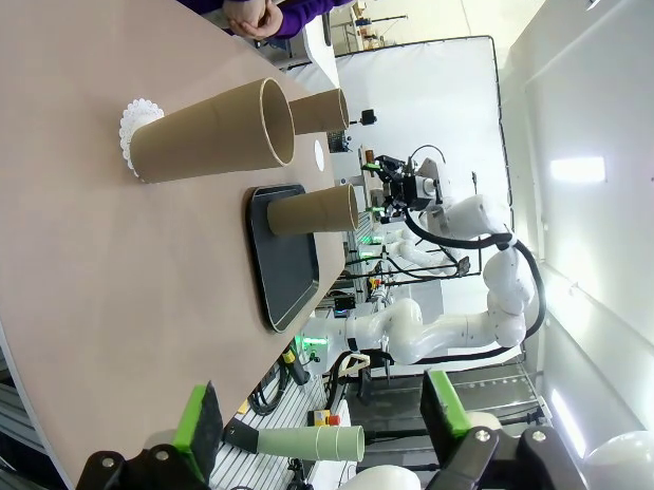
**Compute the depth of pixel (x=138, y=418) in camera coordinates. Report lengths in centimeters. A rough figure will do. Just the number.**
32

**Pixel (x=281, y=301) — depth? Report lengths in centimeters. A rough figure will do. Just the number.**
75

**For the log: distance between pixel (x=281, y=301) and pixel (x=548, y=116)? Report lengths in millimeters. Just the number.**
3881

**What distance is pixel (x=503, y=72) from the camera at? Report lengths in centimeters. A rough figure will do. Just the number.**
370

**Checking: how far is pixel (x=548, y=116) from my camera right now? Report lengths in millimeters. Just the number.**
3410

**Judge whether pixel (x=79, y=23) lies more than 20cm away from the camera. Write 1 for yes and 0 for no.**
1

